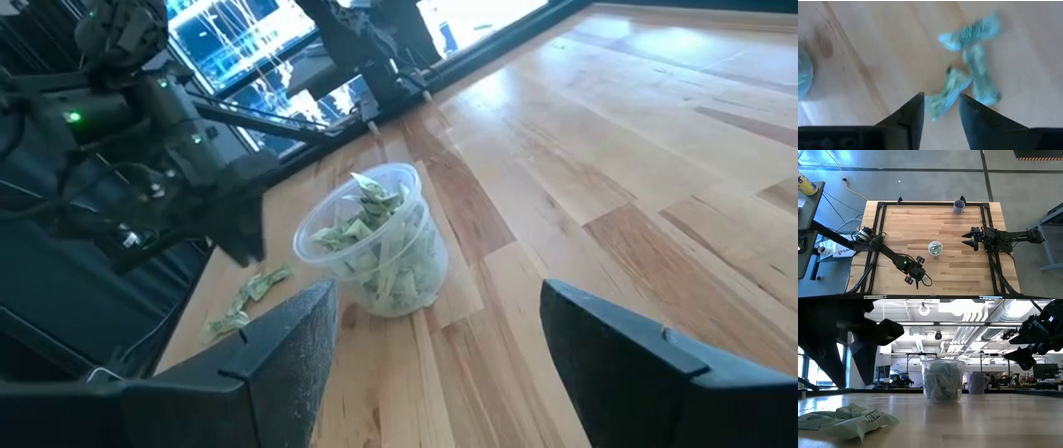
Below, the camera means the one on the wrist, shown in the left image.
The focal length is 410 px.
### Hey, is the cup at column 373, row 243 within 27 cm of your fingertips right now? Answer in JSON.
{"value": true}

